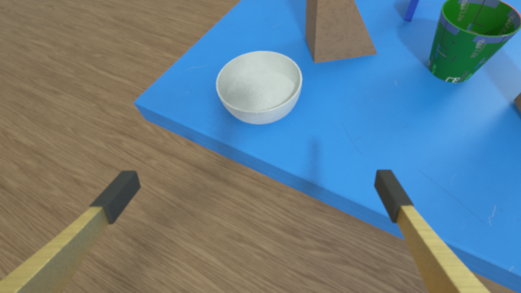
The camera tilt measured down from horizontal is 57 deg.
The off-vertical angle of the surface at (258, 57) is 6 deg.
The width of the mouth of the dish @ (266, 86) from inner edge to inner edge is 3 in.
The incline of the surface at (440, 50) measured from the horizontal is 80 deg.
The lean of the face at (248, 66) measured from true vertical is 15 deg.
